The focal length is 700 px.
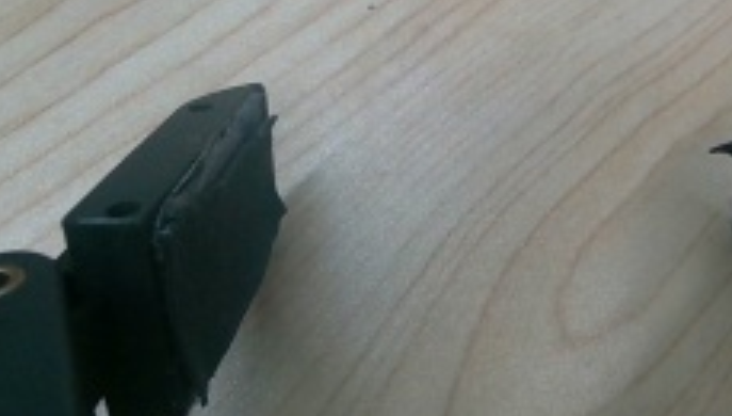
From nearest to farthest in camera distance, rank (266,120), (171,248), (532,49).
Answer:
(171,248)
(266,120)
(532,49)

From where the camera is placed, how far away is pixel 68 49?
124 mm

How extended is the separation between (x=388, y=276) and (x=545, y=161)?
3.0cm

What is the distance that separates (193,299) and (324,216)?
1.46 inches

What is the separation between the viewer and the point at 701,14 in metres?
0.113

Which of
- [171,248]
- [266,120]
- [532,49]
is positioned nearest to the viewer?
[171,248]

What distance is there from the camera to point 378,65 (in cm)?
11.6

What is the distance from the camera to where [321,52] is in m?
0.118

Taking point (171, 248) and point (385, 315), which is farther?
point (385, 315)

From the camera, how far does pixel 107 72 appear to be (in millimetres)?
121

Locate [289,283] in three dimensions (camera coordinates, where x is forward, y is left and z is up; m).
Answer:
(0.105, 0.011, -0.011)

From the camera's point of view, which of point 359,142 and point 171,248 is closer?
point 171,248

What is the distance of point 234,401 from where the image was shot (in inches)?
3.94

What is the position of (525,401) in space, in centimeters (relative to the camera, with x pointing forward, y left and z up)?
(9.5, -2.2, -2.6)

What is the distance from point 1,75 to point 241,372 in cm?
6.7

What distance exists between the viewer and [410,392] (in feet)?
0.320

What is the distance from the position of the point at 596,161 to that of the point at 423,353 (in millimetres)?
40

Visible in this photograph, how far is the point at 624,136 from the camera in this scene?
0.350 feet

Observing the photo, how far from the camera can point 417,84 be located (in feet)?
0.374

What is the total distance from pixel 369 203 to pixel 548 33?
0.140ft

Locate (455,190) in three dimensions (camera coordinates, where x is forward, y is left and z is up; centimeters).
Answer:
(10.7, -1.4, 0.3)
